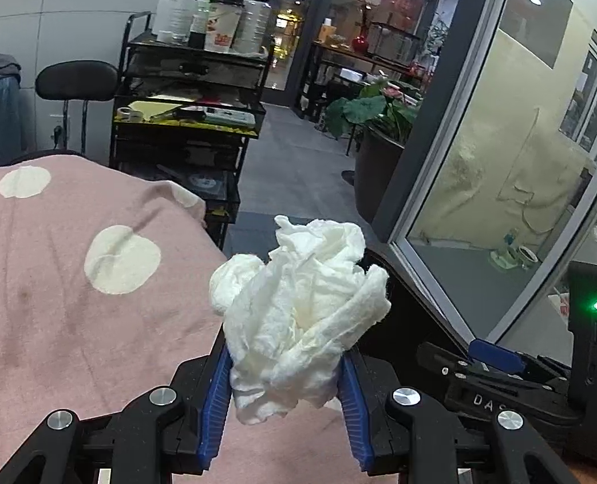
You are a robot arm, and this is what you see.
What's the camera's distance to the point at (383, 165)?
Depth: 200.1cm.
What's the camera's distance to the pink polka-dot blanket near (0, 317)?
Depth: 19.5cm.
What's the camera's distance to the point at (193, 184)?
Depth: 85.3cm.
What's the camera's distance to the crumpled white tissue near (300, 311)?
Depth: 9.9cm.
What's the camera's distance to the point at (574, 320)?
Depth: 14.5cm.
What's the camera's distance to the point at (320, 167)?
Depth: 289.9cm.
